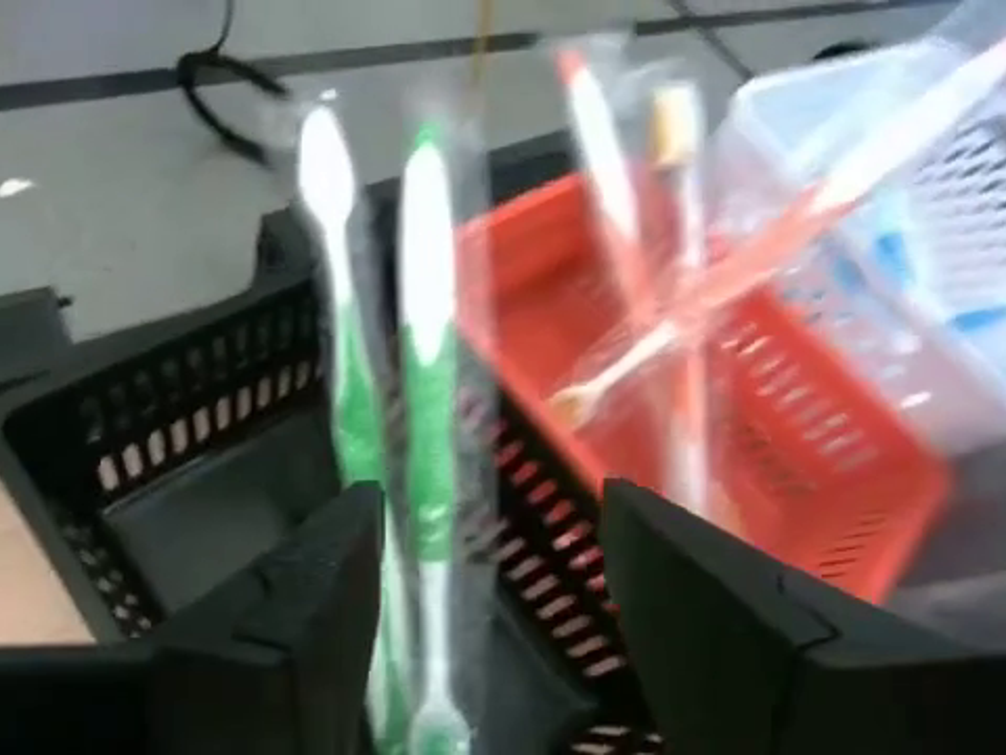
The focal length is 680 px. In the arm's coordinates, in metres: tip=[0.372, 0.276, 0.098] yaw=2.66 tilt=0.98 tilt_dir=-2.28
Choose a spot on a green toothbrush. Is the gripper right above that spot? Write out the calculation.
Green toothbrush: pixel (426, 489)
Going straight down, the gripper lands at: (350, 642)
Error right in the picture ≈ 0.008 m
Error up in the picture ≈ 0.028 m
Picture right, in the arm's axes = (cos(yaw), sin(yaw)) = (cos(2.66), sin(2.66)) = (-0.886, 0.463)
Picture up, in the arm's axes = (-sin(yaw), cos(yaw)) = (-0.463, -0.886)
Move = error right × picture right + error up × picture up = 0.008 × (-0.886, 0.463) + 0.028 × (-0.463, -0.886) = (-0.020, -0.021) m
New position = tip + move = (0.372, 0.276) + (-0.020, -0.021) = (0.352, 0.255) m
Distance to move = √((-0.020)² + (-0.021)²) = 0.029 m
Lined up (within 0.02 m)? 0.029 ≥ 0.02, so no
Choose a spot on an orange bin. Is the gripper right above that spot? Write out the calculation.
Orange bin: pixel (830, 481)
Going straight down, the gripper lands at: (350, 642)
Error right in the picture ≈ 0.161 m
Error up in the picture ≈ 0.058 m
Picture right, in the arm's axes = (cos(yaw), sin(yaw)) = (cos(2.66), sin(2.66)) = (-0.886, 0.463)
Picture up, in the arm's axes = (-sin(yaw), cos(yaw)) = (-0.463, -0.886)
Move = error right × picture right + error up × picture up = 0.161 × (-0.886, 0.463) + 0.058 × (-0.463, -0.886) = (-0.169, 0.023) m
New position = tip + move = (0.372, 0.276) + (-0.169, 0.023) = (0.203, 0.299) m
Distance to move = √((-0.169)² + 0.023²) = 0.171 m
Lined up (within 0.02 m)? 0.171 ≥ 0.02, so no
